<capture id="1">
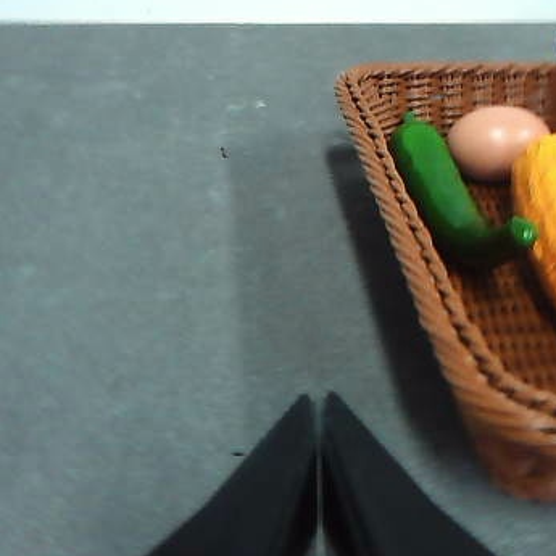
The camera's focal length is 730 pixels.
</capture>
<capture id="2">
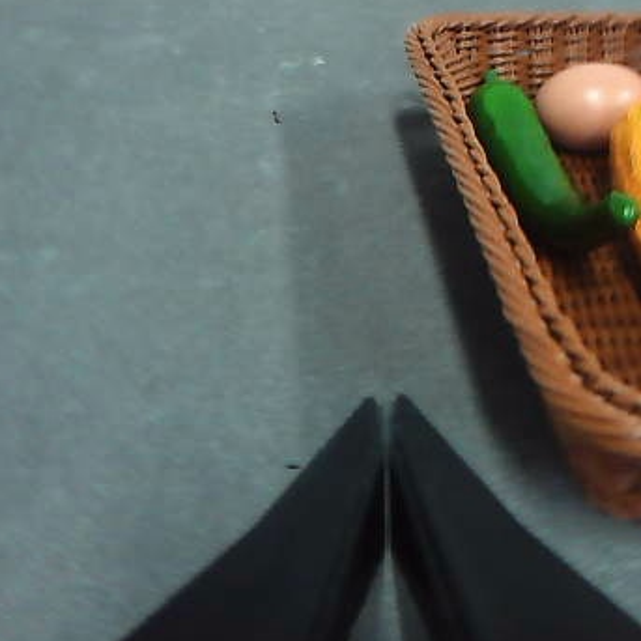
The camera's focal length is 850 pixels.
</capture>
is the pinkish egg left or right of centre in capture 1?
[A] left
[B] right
B
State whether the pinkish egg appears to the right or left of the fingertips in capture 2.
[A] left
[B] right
B
